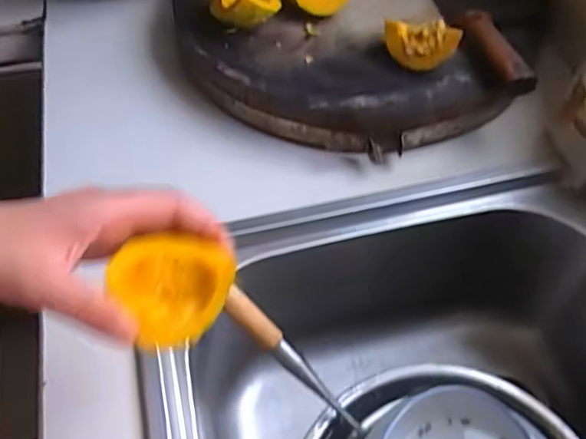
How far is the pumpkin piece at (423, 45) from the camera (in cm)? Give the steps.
Edges: (383, 39), (462, 38)
True size ≈ 7.2 cm
Apparent size = √((462 − 383)² + (39 − 38)²) = 79 px
Focal length ≈ 570 px
Depth = focal length × true size / apparent size = 570 × 7.2 / 79 = 51.9 cm
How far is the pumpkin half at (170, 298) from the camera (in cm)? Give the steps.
Edges: (105, 279), (234, 279)
True size ≈ 7.0 cm
Apparent size = 234 − 105 = 129 px
Depth = focal length × true size / apparent size = 570 × 7.0 / 129 = 30.9 cm
